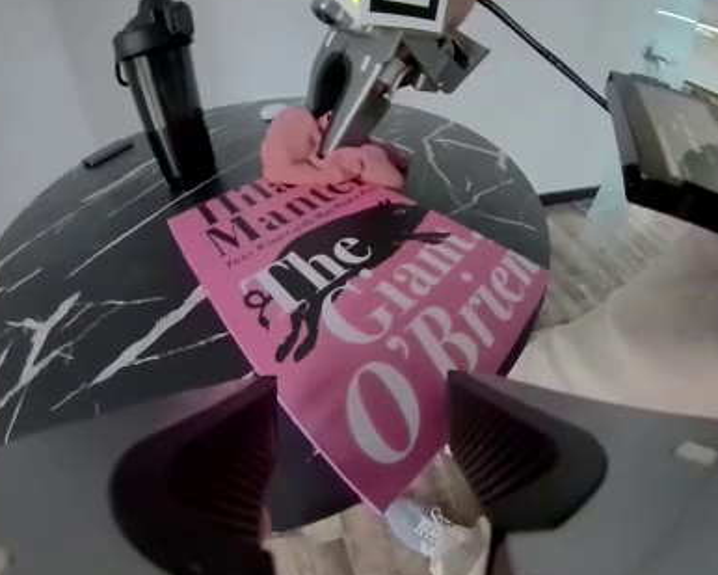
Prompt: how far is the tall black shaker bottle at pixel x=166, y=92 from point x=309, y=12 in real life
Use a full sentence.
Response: Measured point to point, point x=309, y=12 and the tall black shaker bottle at pixel x=166, y=92 are 649 mm apart.

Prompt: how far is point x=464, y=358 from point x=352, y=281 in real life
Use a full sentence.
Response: Measured point to point, point x=352, y=281 and point x=464, y=358 are 73 mm apart.

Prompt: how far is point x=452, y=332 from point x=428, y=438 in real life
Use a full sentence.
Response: Measured point to point, point x=428, y=438 and point x=452, y=332 are 53 mm apart.

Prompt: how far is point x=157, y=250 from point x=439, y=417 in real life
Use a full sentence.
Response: Measured point to point, point x=439, y=417 and point x=157, y=250 are 264 mm apart.

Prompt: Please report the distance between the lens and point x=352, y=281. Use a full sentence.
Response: Point x=352, y=281 lies at roughly 163 mm from the camera.

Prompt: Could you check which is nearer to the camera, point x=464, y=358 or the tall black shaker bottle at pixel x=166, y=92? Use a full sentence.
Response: Of the two, point x=464, y=358 and the tall black shaker bottle at pixel x=166, y=92, the one nearest the camera is point x=464, y=358.

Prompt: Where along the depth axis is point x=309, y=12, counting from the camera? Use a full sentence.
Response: Point x=309, y=12 has a depth from the camera of 547 mm.

